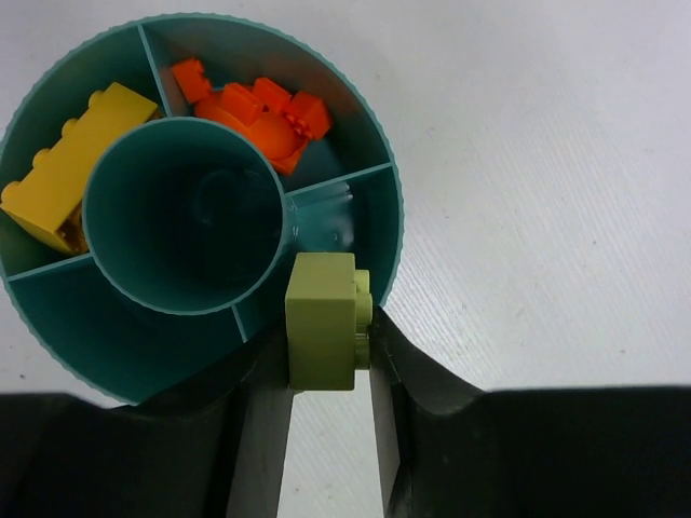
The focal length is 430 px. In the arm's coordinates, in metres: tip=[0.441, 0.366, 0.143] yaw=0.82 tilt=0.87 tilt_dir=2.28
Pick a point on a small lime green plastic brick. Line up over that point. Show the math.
Small lime green plastic brick: at (322, 317)
Going straight down, the gripper lands at: (332, 317)
Offset right in the image ≈ -0.006 m
Offset up in the image ≈ 0.003 m
Image right, in the arm's axes = (cos(yaw), sin(yaw)) = (cos(0.82), sin(0.82)) = (0.682, 0.731)
Image up, in the arm's axes = (-sin(yaw), cos(yaw)) = (-0.731, 0.682)
Move = offset right × image right + offset up × image up = -0.006 × (0.682, 0.731) + 0.003 × (-0.731, 0.682) = (-0.006, -0.002) m
Goal = tip + move = (0.441, 0.366) + (-0.006, -0.002) = (0.435, 0.364) m
Distance to move = √((-0.006)² + (-0.002)²) = 0.006 m
Already lined up (within 0.02 m)? 0.006 < 0.02, so yes
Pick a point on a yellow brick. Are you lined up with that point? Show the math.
Yellow brick: at (70, 162)
Going straight down, the gripper lands at: (332, 317)
Offset right in the image ≈ -0.093 m
Offset up in the image ≈ 0.056 m
Image right, in the arm's axes = (cos(yaw), sin(yaw)) = (cos(0.82), sin(0.82)) = (0.682, 0.731)
Image up, in the arm's axes = (-sin(yaw), cos(yaw)) = (-0.731, 0.682)
Move = offset right × image right + offset up × image up = -0.093 × (0.682, 0.731) + 0.056 × (-0.731, 0.682) = (-0.104, -0.030) m
Goal = tip + move = (0.441, 0.366) + (-0.104, -0.030) = (0.337, 0.336) m
Distance to move = √((-0.104)² + (-0.030)²) = 0.108 m
Lined up (within 0.02 m)? 0.108 ≥ 0.02, so no
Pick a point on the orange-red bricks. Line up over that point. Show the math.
Orange-red bricks: at (260, 108)
Going straight down, the gripper lands at: (332, 317)
Offset right in the image ≈ -0.027 m
Offset up in the image ≈ 0.084 m
Image right, in the arm's axes = (cos(yaw), sin(yaw)) = (cos(0.82), sin(0.82)) = (0.682, 0.731)
Image up, in the arm's axes = (-sin(yaw), cos(yaw)) = (-0.731, 0.682)
Move = offset right × image right + offset up × image up = -0.027 × (0.682, 0.731) + 0.084 × (-0.731, 0.682) = (-0.080, 0.038) m
Goal = tip + move = (0.441, 0.366) + (-0.080, 0.038) = (0.361, 0.404) m
Distance to move = √((-0.080)² + 0.038²) = 0.089 m
Already lined up (within 0.02 m)? 0.089 ≥ 0.02, so no
